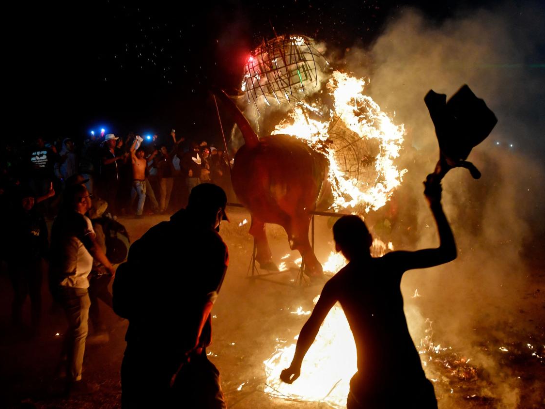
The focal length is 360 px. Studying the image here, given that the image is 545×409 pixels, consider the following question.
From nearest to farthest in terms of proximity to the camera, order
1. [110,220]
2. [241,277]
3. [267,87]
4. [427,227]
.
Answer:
[110,220]
[267,87]
[241,277]
[427,227]

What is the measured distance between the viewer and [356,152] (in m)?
7.00

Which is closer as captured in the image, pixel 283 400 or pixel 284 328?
pixel 283 400

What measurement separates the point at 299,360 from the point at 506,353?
12.3ft

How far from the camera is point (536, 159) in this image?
70.0 ft

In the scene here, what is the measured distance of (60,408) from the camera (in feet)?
13.0

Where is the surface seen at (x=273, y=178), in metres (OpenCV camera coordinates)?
(0.03, -0.41, 5.69)

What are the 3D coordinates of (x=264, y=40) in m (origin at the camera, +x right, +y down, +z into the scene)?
(-0.12, -2.52, 5.61)

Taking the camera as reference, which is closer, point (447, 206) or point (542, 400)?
point (542, 400)

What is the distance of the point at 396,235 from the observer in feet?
33.8

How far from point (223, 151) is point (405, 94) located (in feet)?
21.4

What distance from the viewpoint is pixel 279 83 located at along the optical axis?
6885 mm

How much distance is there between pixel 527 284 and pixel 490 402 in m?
4.61

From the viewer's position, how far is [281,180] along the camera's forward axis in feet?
18.7

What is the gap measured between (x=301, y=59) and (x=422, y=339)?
485 cm

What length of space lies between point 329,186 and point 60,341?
5160 mm

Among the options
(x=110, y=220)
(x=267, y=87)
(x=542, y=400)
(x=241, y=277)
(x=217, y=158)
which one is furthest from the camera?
(x=217, y=158)

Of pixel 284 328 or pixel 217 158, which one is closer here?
pixel 284 328

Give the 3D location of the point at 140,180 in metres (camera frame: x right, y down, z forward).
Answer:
(-3.76, -0.70, 10.45)

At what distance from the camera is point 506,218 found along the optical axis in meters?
12.6

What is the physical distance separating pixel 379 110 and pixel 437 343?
4.78 meters

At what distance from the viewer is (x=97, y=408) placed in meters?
3.96

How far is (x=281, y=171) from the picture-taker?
565cm
